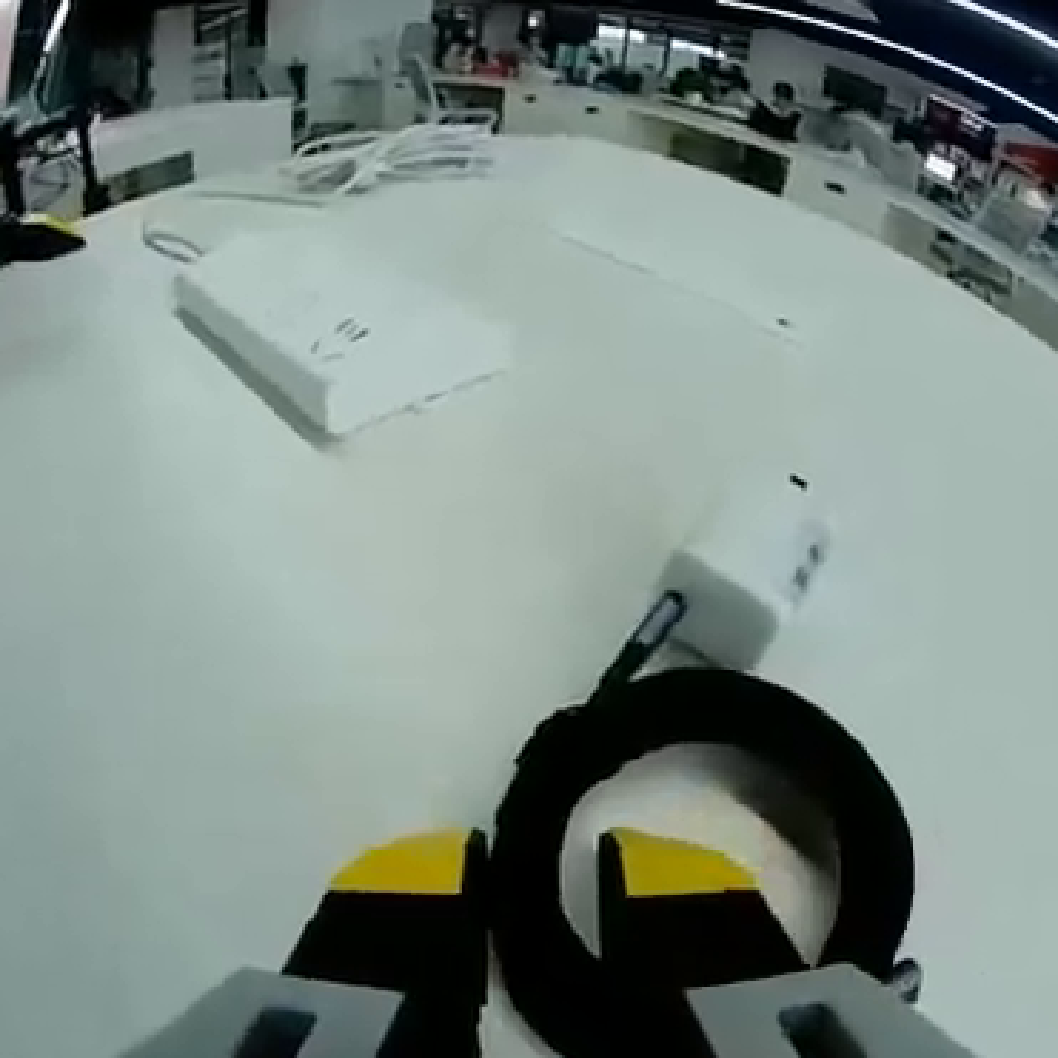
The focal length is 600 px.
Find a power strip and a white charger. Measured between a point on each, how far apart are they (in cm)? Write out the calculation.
Power strip: pixel (343, 326), depth ≈ 22.5 cm
White charger: pixel (748, 577), depth ≈ 14.4 cm
Offset in the image plane ≈ 17.0 cm
Depth offset = 22.5 - 14.4 = 8.1 cm
Distance = √(offset in the image plane² + depth offset²) = √(17.0² + 8.1²) = 18.8 cm
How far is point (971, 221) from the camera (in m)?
2.072
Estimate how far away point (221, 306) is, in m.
0.254
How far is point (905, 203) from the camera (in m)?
1.702
